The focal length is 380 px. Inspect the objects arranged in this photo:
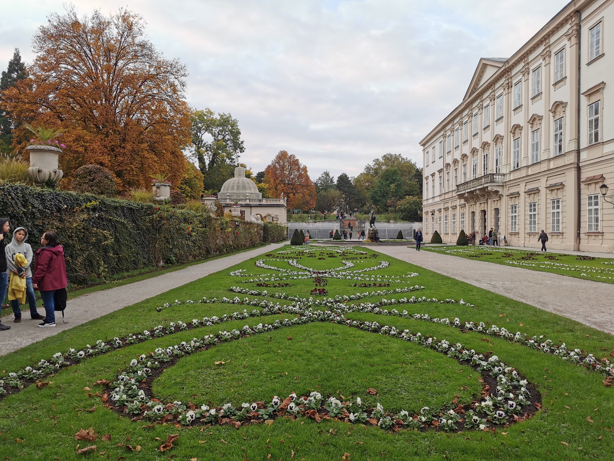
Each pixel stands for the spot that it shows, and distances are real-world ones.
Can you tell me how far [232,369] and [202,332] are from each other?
164 centimetres

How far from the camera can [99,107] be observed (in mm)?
21141

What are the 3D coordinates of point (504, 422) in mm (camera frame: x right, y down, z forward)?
(1702, 1658, 3252)

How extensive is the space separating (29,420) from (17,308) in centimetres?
420

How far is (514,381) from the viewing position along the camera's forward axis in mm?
4051

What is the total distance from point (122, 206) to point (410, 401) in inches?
475

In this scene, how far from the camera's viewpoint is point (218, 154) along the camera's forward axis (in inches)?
2462

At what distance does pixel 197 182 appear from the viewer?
167 feet

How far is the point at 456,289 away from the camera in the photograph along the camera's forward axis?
31.0 ft

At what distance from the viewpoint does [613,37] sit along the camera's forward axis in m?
20.7

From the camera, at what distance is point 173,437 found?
117 inches

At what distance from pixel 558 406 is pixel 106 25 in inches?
1088

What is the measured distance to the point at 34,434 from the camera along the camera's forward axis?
3.03 m

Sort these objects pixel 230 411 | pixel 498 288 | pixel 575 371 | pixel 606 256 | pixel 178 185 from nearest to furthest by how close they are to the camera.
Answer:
pixel 230 411
pixel 575 371
pixel 498 288
pixel 606 256
pixel 178 185

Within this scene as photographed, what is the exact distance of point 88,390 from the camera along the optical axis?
12.5 feet

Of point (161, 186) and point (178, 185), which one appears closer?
point (161, 186)

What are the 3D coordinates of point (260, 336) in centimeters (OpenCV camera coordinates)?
(-70, 157, 559)

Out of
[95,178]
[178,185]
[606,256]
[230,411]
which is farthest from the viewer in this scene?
[178,185]

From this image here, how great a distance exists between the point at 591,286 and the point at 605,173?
50.8 feet

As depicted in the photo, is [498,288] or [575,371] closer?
[575,371]

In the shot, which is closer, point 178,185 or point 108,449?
point 108,449

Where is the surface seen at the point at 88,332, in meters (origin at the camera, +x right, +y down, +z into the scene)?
(-3.37, 1.58, 5.80)

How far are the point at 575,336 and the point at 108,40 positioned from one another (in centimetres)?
2639
